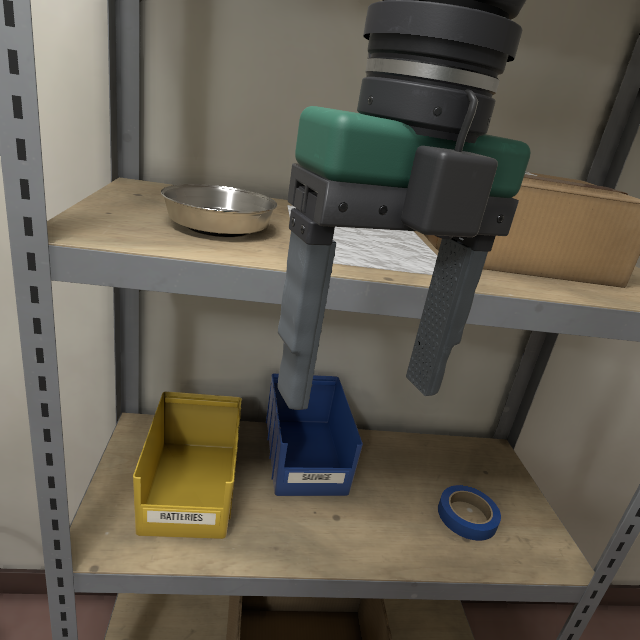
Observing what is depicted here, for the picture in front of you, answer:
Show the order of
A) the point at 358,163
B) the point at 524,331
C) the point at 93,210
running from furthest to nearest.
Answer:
the point at 524,331, the point at 93,210, the point at 358,163

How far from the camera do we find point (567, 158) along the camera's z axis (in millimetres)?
949

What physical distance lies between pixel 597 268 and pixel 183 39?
72.8 cm

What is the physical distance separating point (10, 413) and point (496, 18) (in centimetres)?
119.1

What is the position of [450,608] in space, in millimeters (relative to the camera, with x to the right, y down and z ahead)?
(347, 768, 1329)

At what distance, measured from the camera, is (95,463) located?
3.781 feet

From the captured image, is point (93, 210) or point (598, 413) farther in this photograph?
point (598, 413)

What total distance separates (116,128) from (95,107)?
0.05 metres

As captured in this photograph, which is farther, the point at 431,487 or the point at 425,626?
the point at 425,626

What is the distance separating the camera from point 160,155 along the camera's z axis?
34.78 inches

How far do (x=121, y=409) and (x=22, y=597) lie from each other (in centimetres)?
65.4

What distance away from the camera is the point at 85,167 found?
88.1 cm

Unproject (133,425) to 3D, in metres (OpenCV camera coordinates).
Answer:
(-0.390, 0.221, 1.044)

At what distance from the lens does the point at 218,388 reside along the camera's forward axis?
3.597ft

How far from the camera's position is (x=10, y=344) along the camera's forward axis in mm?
1010

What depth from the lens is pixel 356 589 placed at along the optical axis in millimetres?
798

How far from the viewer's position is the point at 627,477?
4.339 ft

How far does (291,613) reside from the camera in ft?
4.08

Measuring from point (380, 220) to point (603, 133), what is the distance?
89.5 cm

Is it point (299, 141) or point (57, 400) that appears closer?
point (299, 141)

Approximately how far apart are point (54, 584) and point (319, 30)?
0.95 meters

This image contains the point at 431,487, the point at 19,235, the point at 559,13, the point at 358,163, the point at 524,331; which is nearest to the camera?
the point at 358,163

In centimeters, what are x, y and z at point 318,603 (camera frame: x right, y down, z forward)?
(-0.4, 70.8, 124.7)
